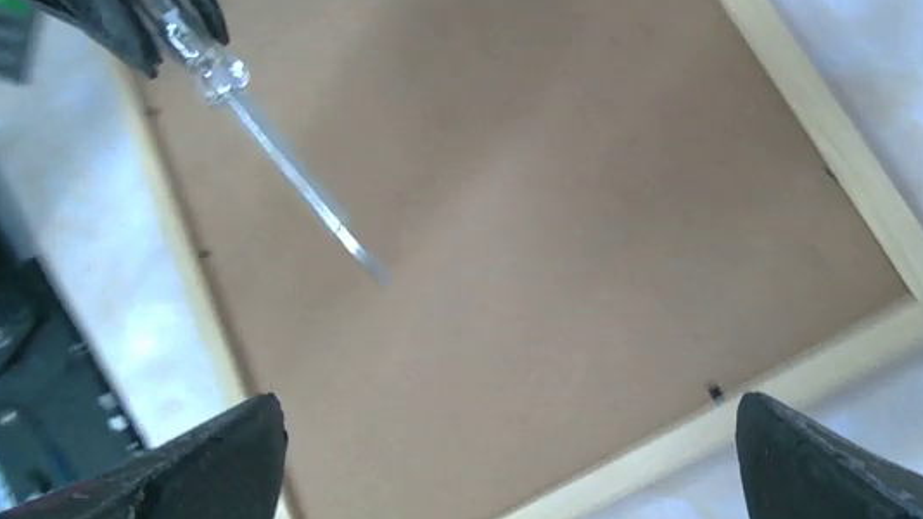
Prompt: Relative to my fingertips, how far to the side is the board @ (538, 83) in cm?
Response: Something like 0.8cm right.

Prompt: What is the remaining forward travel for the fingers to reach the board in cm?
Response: 22.4cm from the fingertips.

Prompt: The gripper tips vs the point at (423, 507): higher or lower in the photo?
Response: The gripper tips are higher in the photo.

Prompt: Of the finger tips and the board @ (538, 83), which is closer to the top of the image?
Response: The board @ (538, 83) is closer to the top edge than the finger tips.

